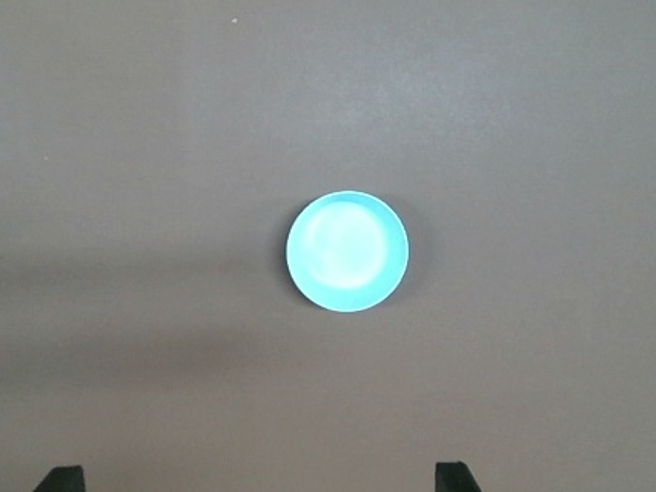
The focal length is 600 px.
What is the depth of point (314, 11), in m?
0.587
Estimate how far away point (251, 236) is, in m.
0.621
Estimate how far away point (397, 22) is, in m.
0.590
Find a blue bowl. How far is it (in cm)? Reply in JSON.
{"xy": [346, 243], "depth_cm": 61.6}
